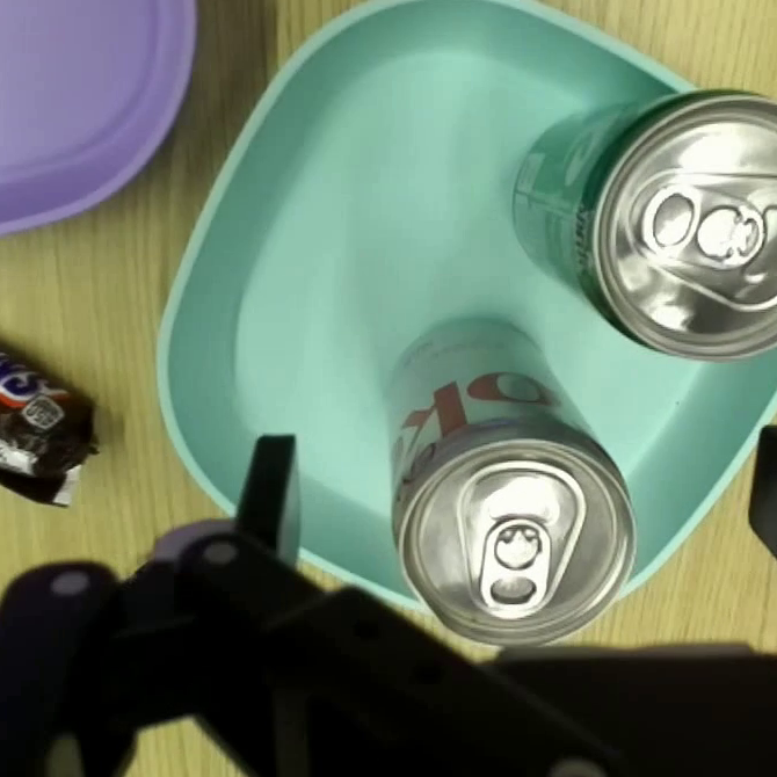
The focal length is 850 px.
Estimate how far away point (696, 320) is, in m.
0.179
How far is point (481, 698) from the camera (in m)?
0.081
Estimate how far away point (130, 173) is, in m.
0.251
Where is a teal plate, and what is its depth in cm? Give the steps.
Position in the image: (351, 246)
Opposite edges: (226, 163), (742, 462)
Span in the image = √((742 - 226)² + (462 - 163)²) = 596 px
Real span ≈ 18.5 cm
Distance from the camera = focal length × real span / span in the image = 850 × 18.5 / 596 = 26.4 cm
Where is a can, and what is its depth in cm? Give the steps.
Position in the image: (687, 190)
Opposite edges: (686, 94), (686, 356)
Span in the image = 356 - 94 = 262 px
Real span ≈ 5.3 cm
Distance from the camera = focal length × real span / span in the image = 850 × 5.3 / 262 = 17.2 cm
